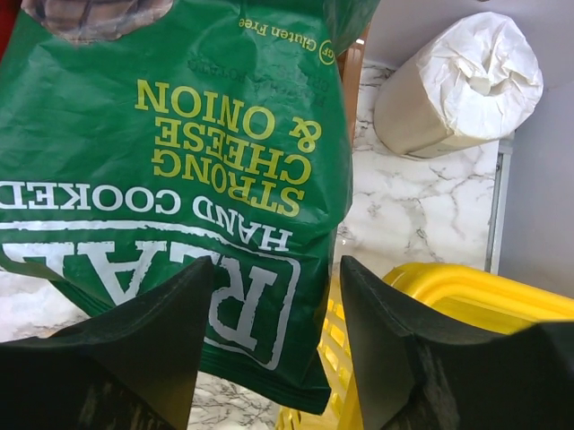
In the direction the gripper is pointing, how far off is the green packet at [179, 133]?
31 millimeters from the fingertips.
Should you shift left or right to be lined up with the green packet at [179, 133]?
Left, that's it.
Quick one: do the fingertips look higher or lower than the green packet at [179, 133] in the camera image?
In the camera image, the fingertips appear lower than the green packet at [179, 133].
